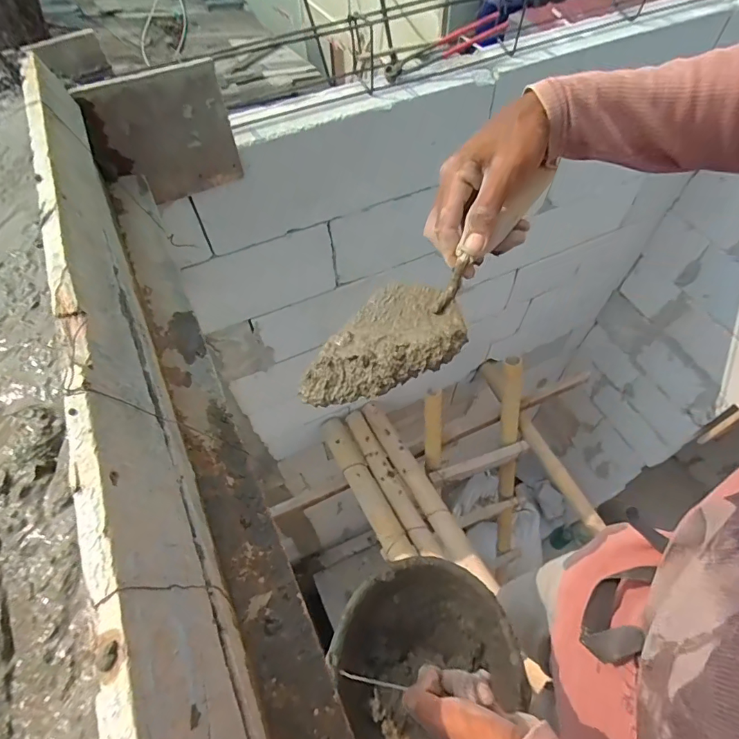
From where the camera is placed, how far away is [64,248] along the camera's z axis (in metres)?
0.338

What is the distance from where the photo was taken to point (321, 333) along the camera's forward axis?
113.5 cm

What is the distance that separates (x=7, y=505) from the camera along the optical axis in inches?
10.68

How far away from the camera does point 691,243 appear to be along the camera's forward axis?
4.609ft

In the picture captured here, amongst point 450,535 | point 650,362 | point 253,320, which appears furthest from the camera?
point 650,362

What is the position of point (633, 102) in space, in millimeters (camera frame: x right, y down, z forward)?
(194, -196, 330)

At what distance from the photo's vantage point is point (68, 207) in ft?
1.251

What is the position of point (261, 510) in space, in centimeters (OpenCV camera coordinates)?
(-9.9, 13.0, 41.5)

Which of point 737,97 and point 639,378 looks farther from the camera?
point 639,378

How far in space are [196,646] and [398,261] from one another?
90.4 centimetres

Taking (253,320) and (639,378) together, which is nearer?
(253,320)

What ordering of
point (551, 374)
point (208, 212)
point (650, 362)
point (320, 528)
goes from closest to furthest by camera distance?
point (208, 212), point (650, 362), point (551, 374), point (320, 528)

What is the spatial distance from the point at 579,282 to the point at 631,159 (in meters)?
1.317

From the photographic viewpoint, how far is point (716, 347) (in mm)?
1468

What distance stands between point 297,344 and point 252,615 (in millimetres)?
828

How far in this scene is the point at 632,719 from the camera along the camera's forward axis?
0.376 m

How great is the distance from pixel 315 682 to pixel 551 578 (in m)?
0.411

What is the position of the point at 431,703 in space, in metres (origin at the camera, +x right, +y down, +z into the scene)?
(0.047, 0.254, 0.342)

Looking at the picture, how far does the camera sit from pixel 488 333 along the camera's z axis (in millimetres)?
1632

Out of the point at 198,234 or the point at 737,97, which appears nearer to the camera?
the point at 737,97

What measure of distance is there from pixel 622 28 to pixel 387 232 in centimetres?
59.3

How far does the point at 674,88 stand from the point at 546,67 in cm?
63.2

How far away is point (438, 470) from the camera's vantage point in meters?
1.494
